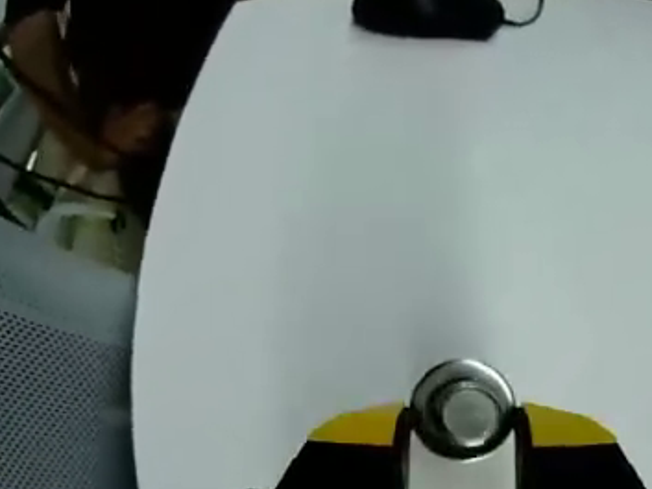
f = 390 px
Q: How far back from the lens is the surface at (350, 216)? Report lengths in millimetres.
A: Roughly 206 millimetres
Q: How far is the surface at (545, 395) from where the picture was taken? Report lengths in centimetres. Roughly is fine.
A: Roughly 15 centimetres
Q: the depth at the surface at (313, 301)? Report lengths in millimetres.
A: Roughly 194 millimetres
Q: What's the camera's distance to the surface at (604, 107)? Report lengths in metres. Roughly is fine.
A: Roughly 0.20 metres
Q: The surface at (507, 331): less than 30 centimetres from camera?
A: Yes
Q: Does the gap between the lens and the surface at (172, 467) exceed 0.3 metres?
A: No
